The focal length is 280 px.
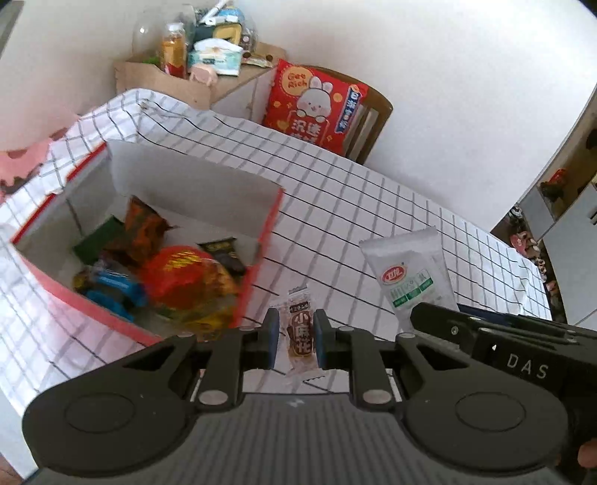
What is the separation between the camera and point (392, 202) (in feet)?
1.759

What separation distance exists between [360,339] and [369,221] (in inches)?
16.33

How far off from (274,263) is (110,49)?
0.733m

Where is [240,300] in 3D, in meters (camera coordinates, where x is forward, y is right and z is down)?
(0.234, -0.047, 0.044)

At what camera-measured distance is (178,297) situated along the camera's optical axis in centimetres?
23.5

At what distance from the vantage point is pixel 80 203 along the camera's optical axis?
29.4 cm

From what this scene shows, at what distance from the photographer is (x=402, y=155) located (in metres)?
1.130

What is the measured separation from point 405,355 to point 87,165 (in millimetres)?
401

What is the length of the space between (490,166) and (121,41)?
1471 millimetres

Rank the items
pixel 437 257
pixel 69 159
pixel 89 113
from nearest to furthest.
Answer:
pixel 437 257
pixel 69 159
pixel 89 113

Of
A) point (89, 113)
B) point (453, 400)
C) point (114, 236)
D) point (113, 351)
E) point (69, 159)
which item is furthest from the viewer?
point (89, 113)

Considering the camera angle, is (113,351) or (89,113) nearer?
(113,351)

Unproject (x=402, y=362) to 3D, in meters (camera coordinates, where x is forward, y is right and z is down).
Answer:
(0.081, 0.034, 0.037)

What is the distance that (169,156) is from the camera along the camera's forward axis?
32.4 cm

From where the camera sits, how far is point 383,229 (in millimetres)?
481

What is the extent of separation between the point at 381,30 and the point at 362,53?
13.2 centimetres

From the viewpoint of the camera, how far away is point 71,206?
0.278 metres

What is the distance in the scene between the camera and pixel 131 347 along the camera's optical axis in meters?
0.267

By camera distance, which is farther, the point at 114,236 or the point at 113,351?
the point at 114,236

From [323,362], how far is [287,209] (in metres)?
0.374

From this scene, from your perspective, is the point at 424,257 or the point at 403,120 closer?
the point at 424,257

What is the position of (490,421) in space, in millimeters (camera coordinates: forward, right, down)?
(42, 43, 38)

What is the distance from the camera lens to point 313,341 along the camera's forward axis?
0.412 feet
